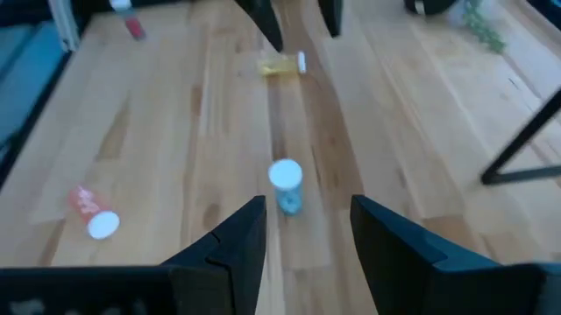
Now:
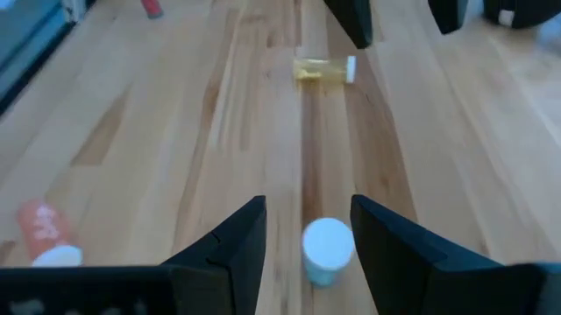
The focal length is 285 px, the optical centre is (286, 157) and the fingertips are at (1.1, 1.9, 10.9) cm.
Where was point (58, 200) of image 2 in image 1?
[92, 186]
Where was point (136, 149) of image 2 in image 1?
[144, 143]
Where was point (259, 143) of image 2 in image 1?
[238, 127]
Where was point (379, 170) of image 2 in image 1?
[329, 134]
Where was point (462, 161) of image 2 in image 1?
[390, 121]
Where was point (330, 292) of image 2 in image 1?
[298, 219]
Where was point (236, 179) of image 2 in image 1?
[224, 156]
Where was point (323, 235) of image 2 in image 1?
[284, 169]
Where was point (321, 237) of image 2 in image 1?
[282, 171]
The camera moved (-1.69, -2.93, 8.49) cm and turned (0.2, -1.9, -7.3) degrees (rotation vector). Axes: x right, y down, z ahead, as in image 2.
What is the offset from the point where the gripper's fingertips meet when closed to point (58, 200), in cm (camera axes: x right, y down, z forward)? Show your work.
Match in image 1: (92, 186)
Lens distortion: small
Corrected for the turn = (92, 186) rotated by (-0.2, 1.9, 7.3) degrees = (103, 163)
Shift in x = 103 - 58 = 45 px
Pixels from centre = 103 - 286 = -183 px
Depth = (focal length × move right - pixels from centre × move ahead) / shift = (285 × (-1.69) - (-183) × 8.49) / 45 = (-481.65 - (-1553.67)) / 45 = 1072.02 / 45 = 23.8 cm
Right of the camera ≈ -19.3 cm
Down from the camera ≈ 3.6 cm
Offset = (right, down, depth) - fingertips = (-19.3, 3.6, 23.8) - (1.1, 1.9, 10.9) = (-20.4, 1.7, 12.9) cm
Between the fingers? no
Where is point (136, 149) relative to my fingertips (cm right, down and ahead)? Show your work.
Match in image 1: (144, 143)
Lens distortion: small
Corrected for the turn = (144, 143) rotated by (-0.2, 1.9, 7.3) degrees = (158, 127)
Shift in x = 158 - 136 = 22 px
Pixels from centre = 158 - 286 = -128 px
Depth = (focal length × move right - pixels from centre × move ahead) / shift = (285 × (-1.69) - (-128) × 8.49) / 22 = (-481.65 - (-1086.72)) / 22 = 605.07 / 22 = 27.5 cm
Right of the camera = (x - centre x) × depth / focal length = (136 - 286) × 27.5 / 285 = -14.5 cm
Down from the camera = (y - centre y) × depth / focal length = (149 - 157) × 27.5 / 285 = -0.8 cm
Offset = (right, down, depth) - fingertips = (-14.5, -0.8, 27.5) - (1.1, 1.9, 10.9) = (-15.6, -2.7, 16.6) cm
Between the fingers? no
